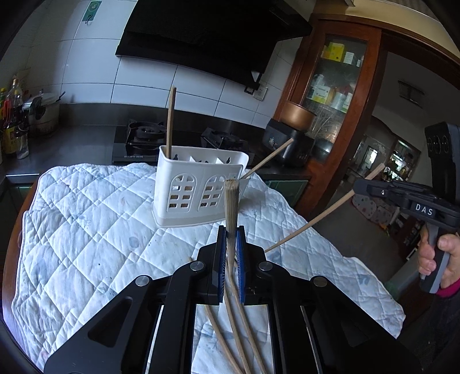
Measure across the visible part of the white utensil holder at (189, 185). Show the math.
Actual size ≈ 15.7 cm
Edges: (196, 224), (204, 148)
Apparent size = √((204 − 196)² + (224 − 148)²) = 76 px
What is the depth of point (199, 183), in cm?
30.3
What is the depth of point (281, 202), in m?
0.562
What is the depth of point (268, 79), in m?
1.126
